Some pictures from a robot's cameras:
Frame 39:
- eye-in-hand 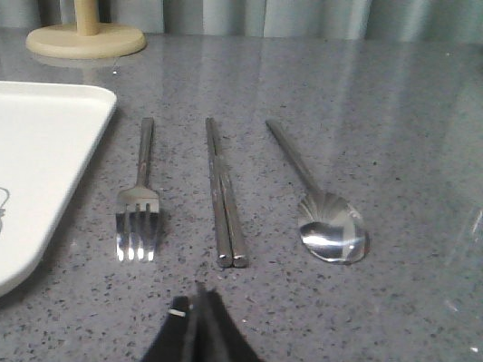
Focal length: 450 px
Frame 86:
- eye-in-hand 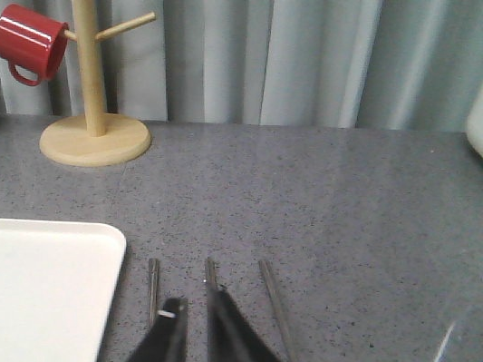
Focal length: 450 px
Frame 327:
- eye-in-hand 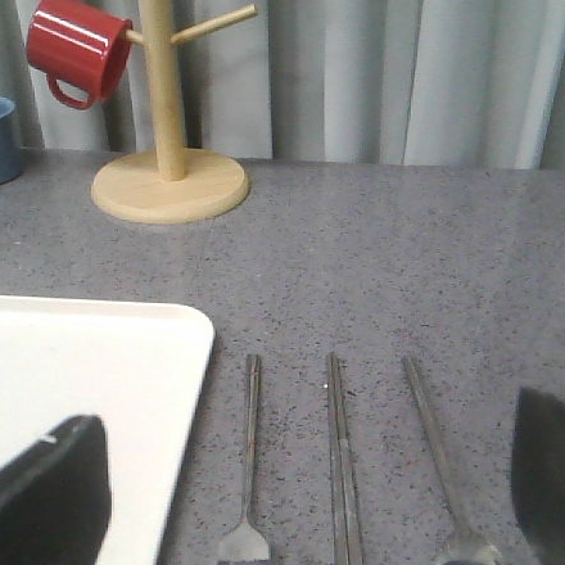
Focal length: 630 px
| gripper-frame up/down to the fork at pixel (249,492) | 14.5 centimeters down |
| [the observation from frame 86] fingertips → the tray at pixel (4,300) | 30.0 centimeters |
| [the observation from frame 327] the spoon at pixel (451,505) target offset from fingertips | 7.2 centimeters right / 15.1 centimeters down / 16.9 centimeters forward |
